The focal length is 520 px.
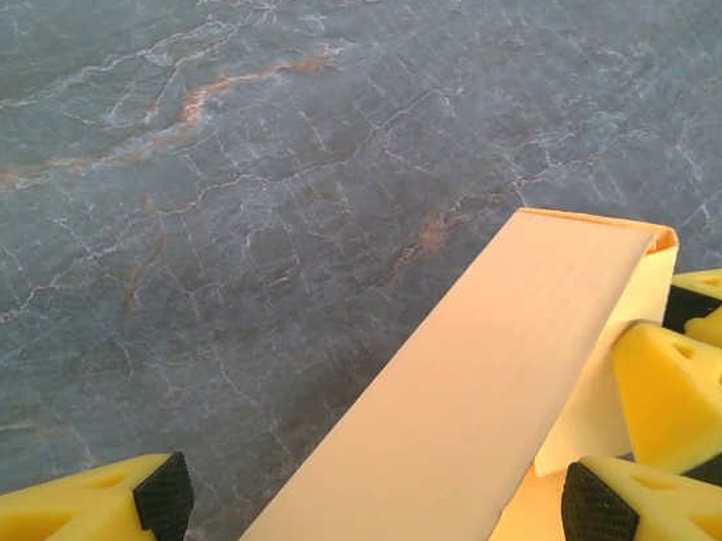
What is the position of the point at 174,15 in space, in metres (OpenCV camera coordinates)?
(-0.082, -0.112, 0.232)

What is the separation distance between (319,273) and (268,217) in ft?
0.10

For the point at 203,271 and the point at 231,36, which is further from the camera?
the point at 231,36

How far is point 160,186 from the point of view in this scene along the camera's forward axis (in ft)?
0.65

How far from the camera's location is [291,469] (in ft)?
0.56

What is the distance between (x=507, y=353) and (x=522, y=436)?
2.1 cm

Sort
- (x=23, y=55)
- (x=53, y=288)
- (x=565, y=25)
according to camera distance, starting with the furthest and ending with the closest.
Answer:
(x=565, y=25), (x=23, y=55), (x=53, y=288)

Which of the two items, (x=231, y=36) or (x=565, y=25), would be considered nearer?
(x=231, y=36)

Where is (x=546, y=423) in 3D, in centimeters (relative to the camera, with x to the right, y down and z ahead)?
(3.6, 3.0, 9.8)

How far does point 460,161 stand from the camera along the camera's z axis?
0.26 m

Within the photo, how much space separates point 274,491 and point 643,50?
1.228 feet

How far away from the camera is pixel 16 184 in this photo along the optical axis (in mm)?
179

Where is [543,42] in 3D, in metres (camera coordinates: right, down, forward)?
(0.113, -0.142, 0.323)

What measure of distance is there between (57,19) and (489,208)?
0.658 ft

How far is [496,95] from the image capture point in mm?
286

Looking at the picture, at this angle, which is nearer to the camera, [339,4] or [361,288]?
[361,288]

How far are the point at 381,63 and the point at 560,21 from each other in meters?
0.15

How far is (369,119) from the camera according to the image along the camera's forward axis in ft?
0.81

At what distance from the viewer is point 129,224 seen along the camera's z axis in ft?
0.61

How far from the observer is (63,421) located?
0.511ft

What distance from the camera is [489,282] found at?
0.13 meters

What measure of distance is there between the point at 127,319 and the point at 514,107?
226mm

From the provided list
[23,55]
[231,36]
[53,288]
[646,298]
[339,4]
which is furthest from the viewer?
[339,4]
